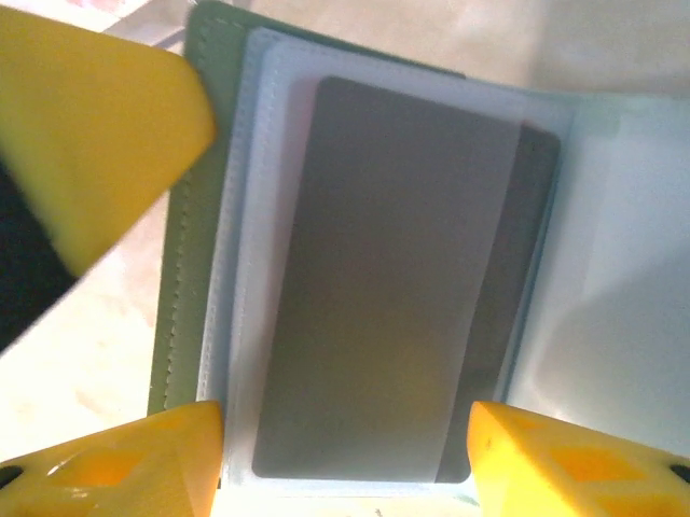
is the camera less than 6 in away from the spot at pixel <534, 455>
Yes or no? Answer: yes
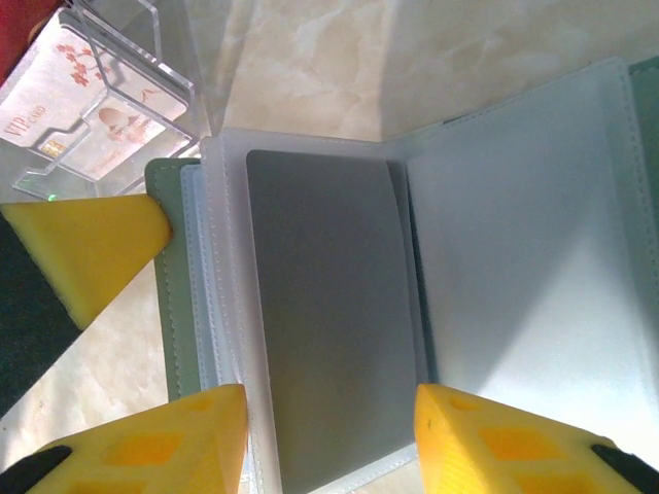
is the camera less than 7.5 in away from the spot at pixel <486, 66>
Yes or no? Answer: yes
